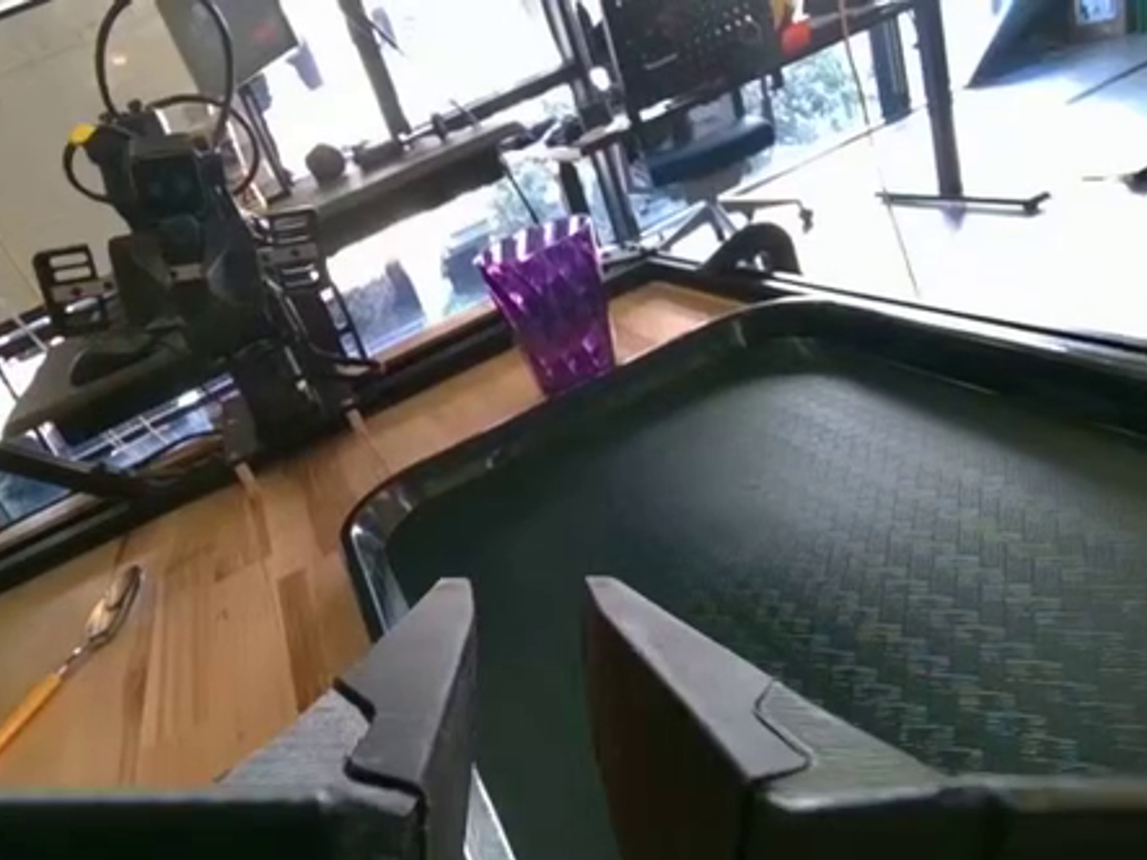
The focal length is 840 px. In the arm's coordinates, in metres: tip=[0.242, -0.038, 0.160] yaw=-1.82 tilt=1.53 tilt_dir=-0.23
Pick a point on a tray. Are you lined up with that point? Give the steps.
Tray: pixel (855, 560)
Where the gripper would land if it went straight down: below the picture
Gap right in the picture ~ 0.108 m
Gap up in the picture ~ 0.221 m
Picture right, in the arm's axes = (cos(yaw), sin(yaw)) = (cos(-1.82), sin(-1.82)) = (-0.247, -0.969)
Picture up, in the arm's axes = (-sin(yaw), cos(yaw)) = (0.969, -0.247)
Move = gap right * picture right + gap up * picture up = 0.108 * (-0.247, -0.969) + 0.221 * (0.969, -0.247) = (0.187, -0.159) m
New position = tip + move = (0.242, -0.038) + (0.187, -0.159) = (0.429, -0.197) m
Distance to move = sqrt(0.187**2 + (-0.159)**2) = 0.245 m
Lined up (within 0.02 m)? 0.245 >= 0.02, so no
